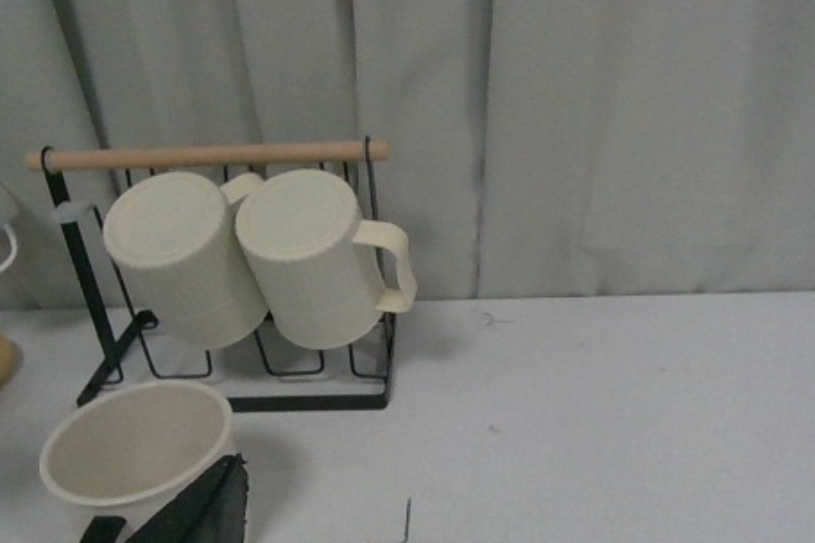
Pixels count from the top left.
<question>Quick one: lateral offset from the jaws to the cup at [308, 241]?
A) 92 mm left B) 92 mm right</question>
<answer>A</answer>
<question>What is the projected distance from the fingertips to the cup at [308, 241] along the approach direction?
A) 147 mm B) 302 mm</question>
<answer>B</answer>
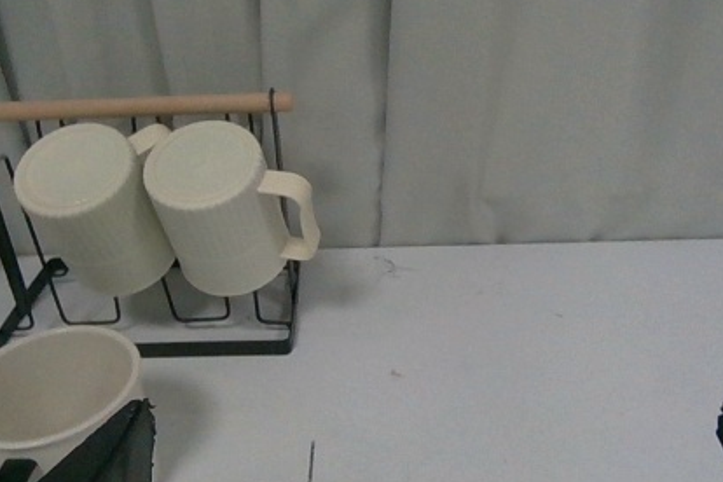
<question>Quick one: lateral offset from the jaws to the cup at [215, 191]?
A) 92 mm left B) 92 mm right</question>
<answer>A</answer>
<question>What is the projected distance from the fingertips to the small white mug at [44, 392] along the approach direction?
A) 577 mm B) 154 mm C) 239 mm D) 371 mm</question>
<answer>C</answer>
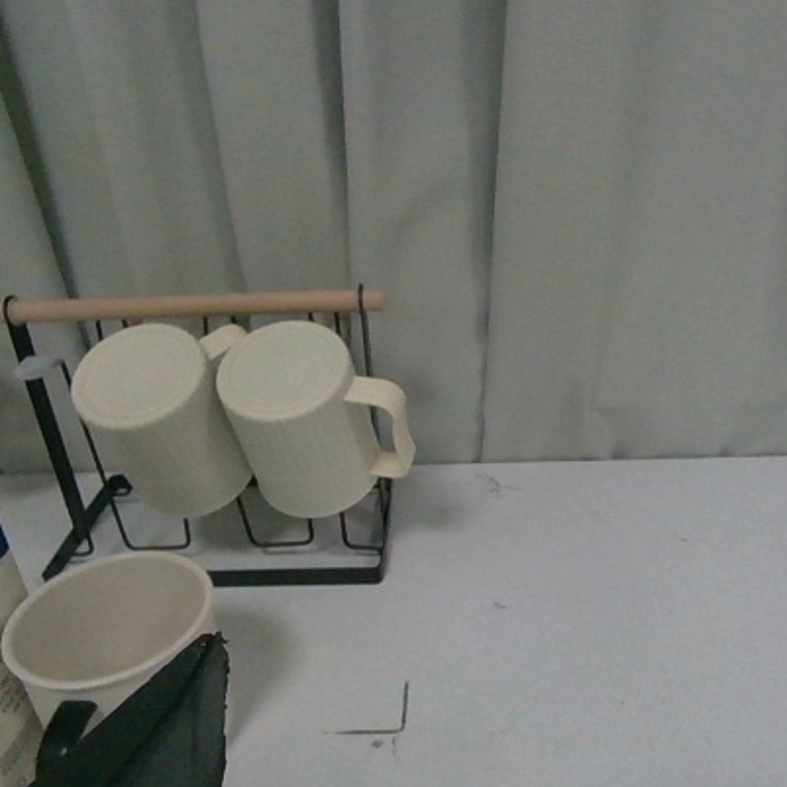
<question>Quick one: lateral offset from the jaws to the cup at [299, 405]?
A) 89 mm left B) 89 mm right</question>
<answer>A</answer>
<question>What is the projected distance from the fingertips to the cup at [299, 405] along the approach direction?
A) 966 mm B) 538 mm C) 167 mm D) 299 mm</question>
<answer>D</answer>
